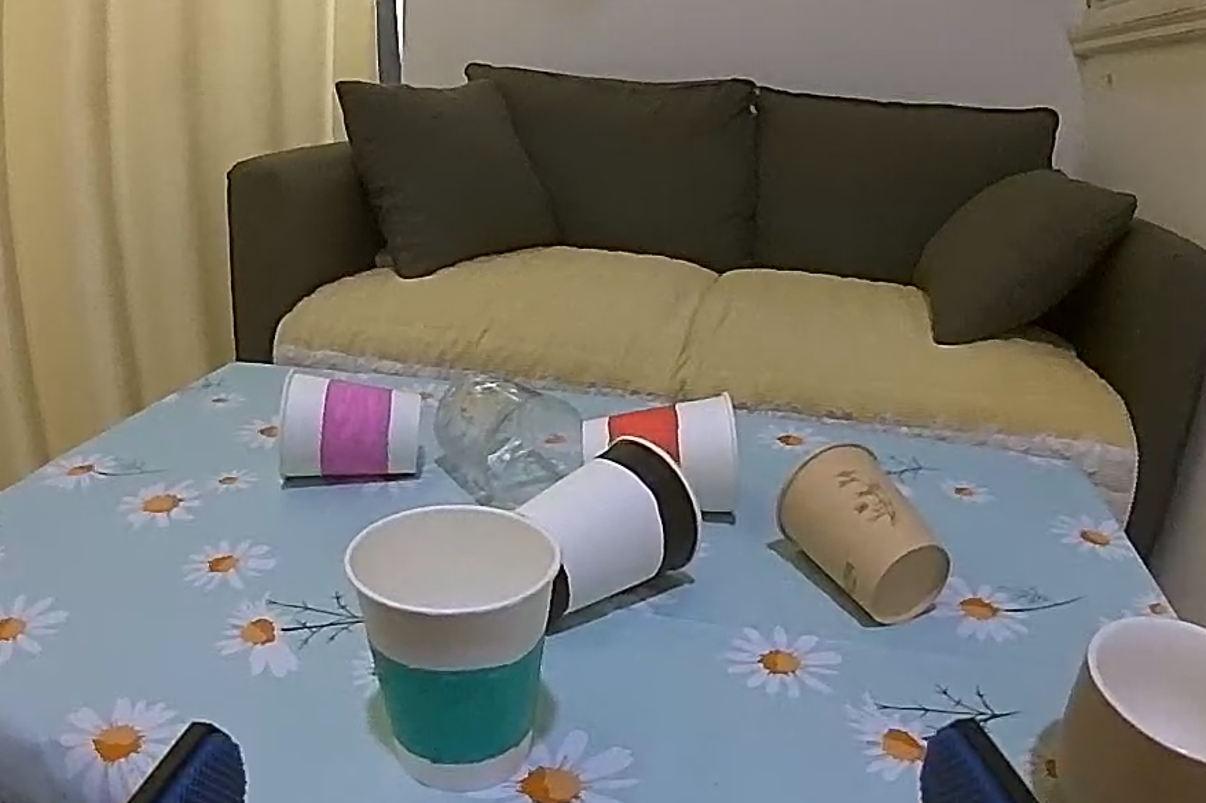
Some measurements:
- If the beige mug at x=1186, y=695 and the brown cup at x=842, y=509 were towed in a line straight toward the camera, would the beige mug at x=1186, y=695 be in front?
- yes
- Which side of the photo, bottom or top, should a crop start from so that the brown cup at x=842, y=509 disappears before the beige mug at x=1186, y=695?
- top
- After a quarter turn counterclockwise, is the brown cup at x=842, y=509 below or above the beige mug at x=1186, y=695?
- below
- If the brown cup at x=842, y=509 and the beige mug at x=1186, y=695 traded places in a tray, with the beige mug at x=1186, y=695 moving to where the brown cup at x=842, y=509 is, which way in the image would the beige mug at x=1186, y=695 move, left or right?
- left
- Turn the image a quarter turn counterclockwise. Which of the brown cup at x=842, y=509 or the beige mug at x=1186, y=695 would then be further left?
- the brown cup
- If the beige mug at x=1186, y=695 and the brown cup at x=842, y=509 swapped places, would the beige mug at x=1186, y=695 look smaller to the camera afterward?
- yes
